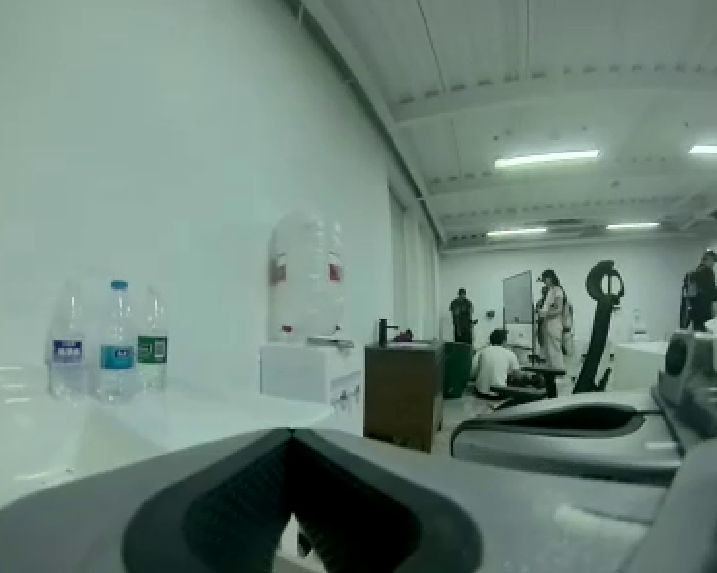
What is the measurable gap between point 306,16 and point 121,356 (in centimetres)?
222.2

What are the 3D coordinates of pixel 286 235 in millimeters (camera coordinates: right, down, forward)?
(-262, -189, 1051)

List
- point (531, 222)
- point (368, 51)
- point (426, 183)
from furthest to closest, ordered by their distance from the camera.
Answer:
point (531, 222) → point (426, 183) → point (368, 51)

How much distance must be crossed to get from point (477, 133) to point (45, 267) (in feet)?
12.100

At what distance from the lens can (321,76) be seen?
1.680 metres

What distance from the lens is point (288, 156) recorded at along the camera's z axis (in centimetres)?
124.9

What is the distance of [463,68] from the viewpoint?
216.4 centimetres

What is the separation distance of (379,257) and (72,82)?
214.9cm

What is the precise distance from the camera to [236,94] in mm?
931

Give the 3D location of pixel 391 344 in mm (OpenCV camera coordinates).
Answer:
(230, 396, 2021)

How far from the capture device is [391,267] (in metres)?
2.654

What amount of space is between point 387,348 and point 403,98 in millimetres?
2271

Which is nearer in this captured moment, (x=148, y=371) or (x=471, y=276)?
(x=148, y=371)

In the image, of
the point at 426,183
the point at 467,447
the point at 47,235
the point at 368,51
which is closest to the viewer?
the point at 467,447

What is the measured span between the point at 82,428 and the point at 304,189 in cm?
127.6

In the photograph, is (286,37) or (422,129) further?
(422,129)

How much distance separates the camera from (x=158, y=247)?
0.631 m

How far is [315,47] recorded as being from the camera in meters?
1.660

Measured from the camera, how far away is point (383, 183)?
2676mm

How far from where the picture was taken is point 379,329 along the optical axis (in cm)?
217.1

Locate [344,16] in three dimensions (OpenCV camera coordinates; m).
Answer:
(0.009, -1.879, 1.629)

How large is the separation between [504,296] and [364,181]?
409.2 centimetres
